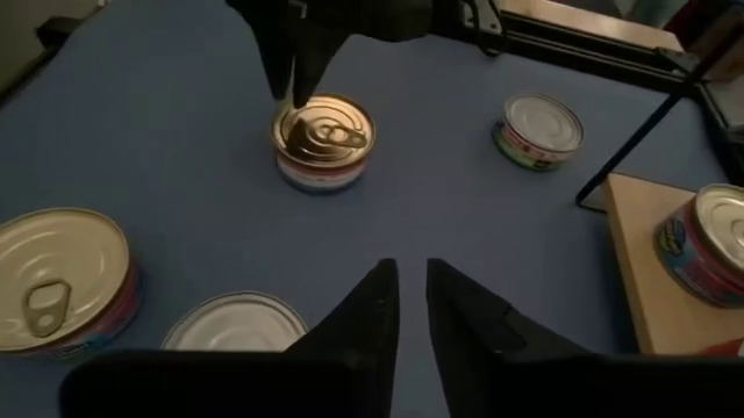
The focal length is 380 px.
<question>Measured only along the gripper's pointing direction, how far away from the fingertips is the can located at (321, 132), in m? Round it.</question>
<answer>Around 0.22 meters forward.</answer>
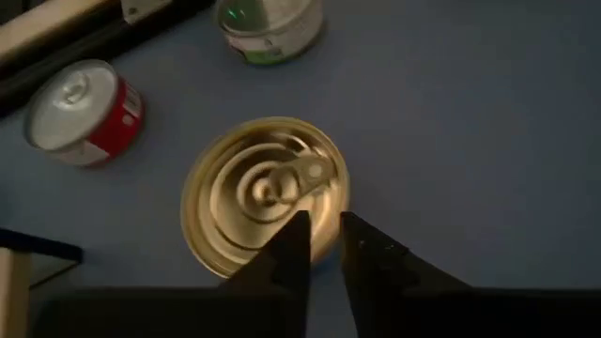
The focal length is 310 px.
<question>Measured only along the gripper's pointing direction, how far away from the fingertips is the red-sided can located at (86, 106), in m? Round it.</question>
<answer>Around 0.13 meters forward.</answer>
